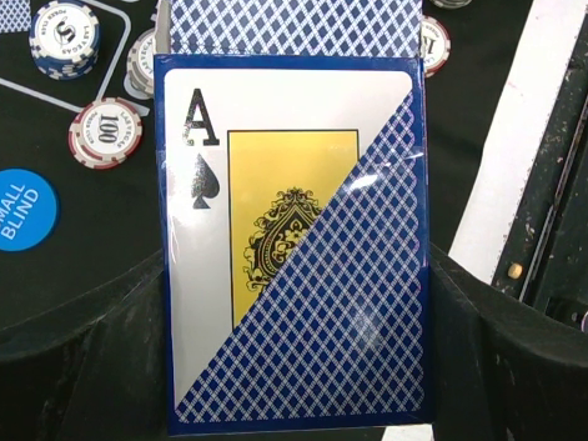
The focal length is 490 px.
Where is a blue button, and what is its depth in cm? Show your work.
Position in the image: (14, 205)
Opposite edges: (13, 169), (13, 251)
Apparent size = 251 - 169 = 82 px
Real size ≈ 5.1 cm
Distance = focal length * real size / apparent size = 490 * 5.1 / 82 = 30.5 cm
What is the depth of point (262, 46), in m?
0.114
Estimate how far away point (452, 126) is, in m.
0.331
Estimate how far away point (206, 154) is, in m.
0.111
